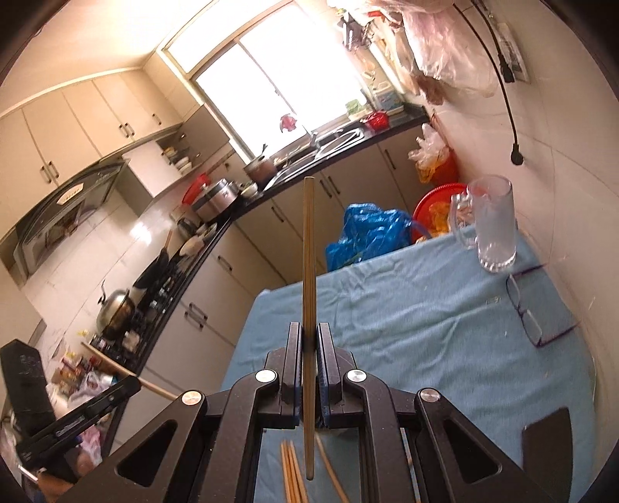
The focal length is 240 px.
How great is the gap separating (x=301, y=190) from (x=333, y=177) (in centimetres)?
21.7

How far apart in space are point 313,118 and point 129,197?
60.59 inches

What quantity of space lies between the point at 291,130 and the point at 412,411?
1.729m

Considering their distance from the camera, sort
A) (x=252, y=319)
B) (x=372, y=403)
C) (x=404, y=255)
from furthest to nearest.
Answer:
(x=252, y=319), (x=404, y=255), (x=372, y=403)

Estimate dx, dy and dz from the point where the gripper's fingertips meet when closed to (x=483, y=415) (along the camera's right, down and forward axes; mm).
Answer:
(227, 154, 65)

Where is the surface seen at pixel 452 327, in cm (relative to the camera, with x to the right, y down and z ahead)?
(23.1, 9.5, 31.4)

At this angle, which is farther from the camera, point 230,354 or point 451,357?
point 230,354

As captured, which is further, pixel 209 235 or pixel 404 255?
pixel 209 235

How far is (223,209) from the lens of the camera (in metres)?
1.580

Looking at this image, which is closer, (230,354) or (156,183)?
(230,354)

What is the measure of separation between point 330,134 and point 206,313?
147.1 cm

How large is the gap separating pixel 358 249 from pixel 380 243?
0.209 m

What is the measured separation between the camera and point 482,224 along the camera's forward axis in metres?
0.300

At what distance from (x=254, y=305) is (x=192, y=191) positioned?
1.500m

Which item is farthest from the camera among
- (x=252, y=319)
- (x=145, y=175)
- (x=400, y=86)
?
(x=145, y=175)

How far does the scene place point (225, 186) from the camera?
5.209 feet

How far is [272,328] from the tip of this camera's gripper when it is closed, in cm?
45.8

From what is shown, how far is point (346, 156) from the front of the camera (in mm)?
1216

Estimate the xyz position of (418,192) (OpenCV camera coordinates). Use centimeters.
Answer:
(67.6, -44.6, 125.3)

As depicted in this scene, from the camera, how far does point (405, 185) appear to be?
1246mm

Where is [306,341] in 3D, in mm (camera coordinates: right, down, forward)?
(0, 37, 114)

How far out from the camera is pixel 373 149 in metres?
1.158

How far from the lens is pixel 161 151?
4.754 ft

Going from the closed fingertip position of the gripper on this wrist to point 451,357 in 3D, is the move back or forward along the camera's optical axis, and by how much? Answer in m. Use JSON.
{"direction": "forward", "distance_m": 0.155}

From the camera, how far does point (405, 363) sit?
0.324 meters

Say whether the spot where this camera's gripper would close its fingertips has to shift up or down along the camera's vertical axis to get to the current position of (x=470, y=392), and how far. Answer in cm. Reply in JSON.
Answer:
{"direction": "down", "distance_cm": 13.2}

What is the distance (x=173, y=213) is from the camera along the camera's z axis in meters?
1.777
